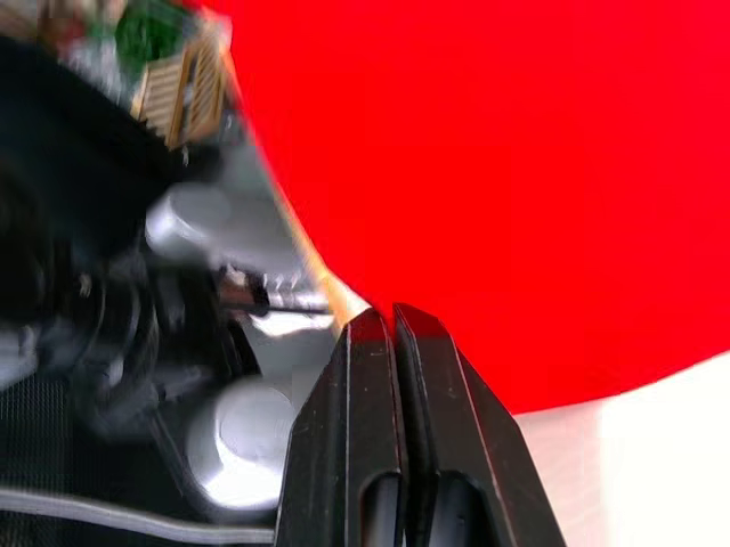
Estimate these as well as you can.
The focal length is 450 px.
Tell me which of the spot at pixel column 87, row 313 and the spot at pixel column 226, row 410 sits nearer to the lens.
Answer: The spot at pixel column 87, row 313.
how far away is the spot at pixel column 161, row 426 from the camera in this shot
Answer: Around 30.9 centimeters.
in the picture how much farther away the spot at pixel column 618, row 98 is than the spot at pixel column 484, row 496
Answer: Around 10.2 centimeters.
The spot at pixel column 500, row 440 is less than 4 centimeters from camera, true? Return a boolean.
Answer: False
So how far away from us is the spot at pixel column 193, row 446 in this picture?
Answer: Around 30.5 centimeters.
